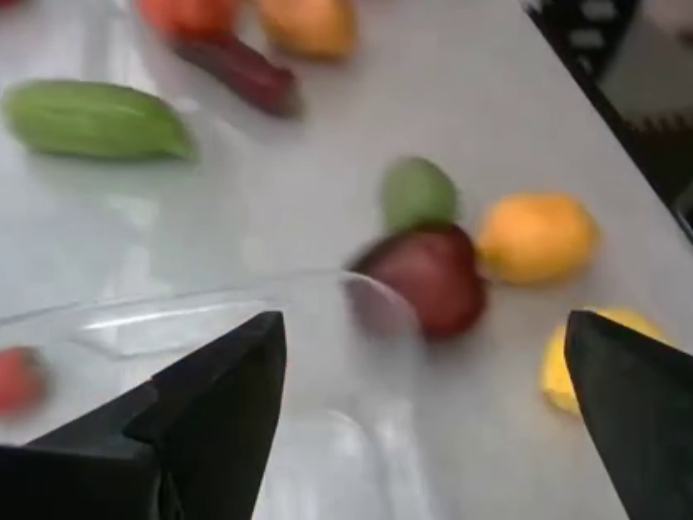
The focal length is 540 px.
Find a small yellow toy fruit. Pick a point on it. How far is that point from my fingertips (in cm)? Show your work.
Where the fingertips would meet: pixel (426, 339), depth ≈ 11.0 cm
Small yellow toy fruit: pixel (539, 239), depth ≈ 30.6 cm
Forward = object depth - fingertip depth = 30.6 - 11.0 = 19.6 cm
Right of the fingertips ≈ 8.3 cm
Down from the fingertips ≈ -2.2 cm
Straight-line distance = √(forward² + right² + down²) = √(19.6² + 8.3² + (-2.2)²) = 21.4 cm
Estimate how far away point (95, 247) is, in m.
0.330
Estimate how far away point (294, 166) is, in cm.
38.5
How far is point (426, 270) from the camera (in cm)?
26.7
